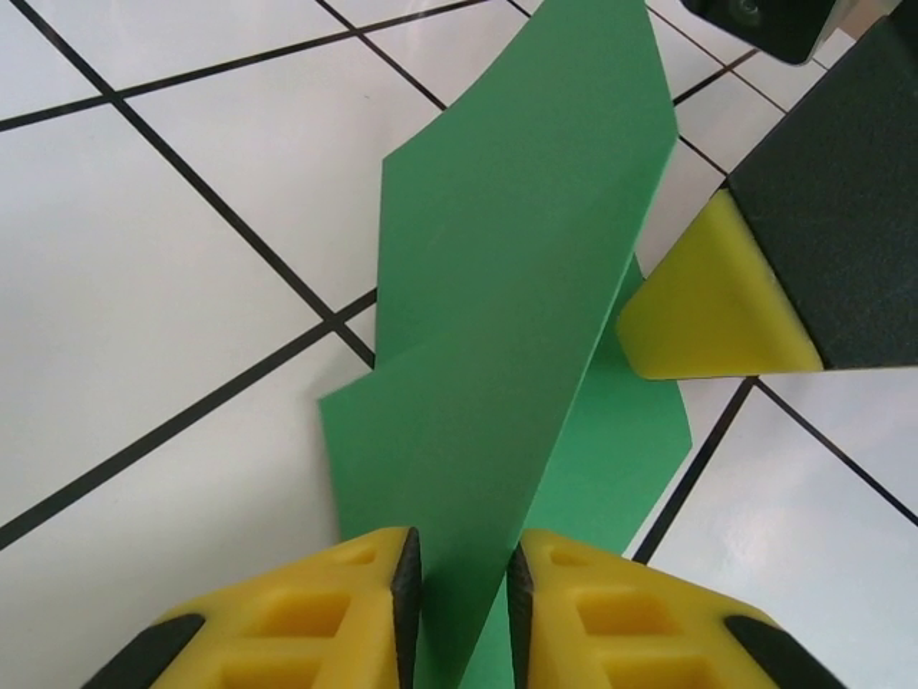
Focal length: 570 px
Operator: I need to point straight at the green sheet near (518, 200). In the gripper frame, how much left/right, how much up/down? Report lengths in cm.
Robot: 1 cm right and 5 cm up.
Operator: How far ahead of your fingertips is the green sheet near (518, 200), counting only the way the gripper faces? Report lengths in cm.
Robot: 5 cm.
